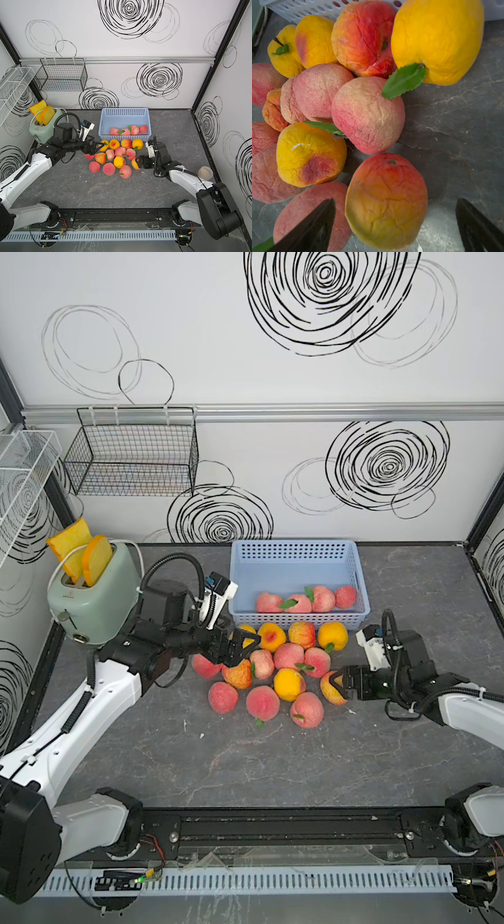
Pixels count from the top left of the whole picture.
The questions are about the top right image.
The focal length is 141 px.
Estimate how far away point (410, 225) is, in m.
0.093
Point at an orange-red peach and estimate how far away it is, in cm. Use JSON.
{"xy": [385, 200], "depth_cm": 9.0}
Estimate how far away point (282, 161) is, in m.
0.138
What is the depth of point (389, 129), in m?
0.117
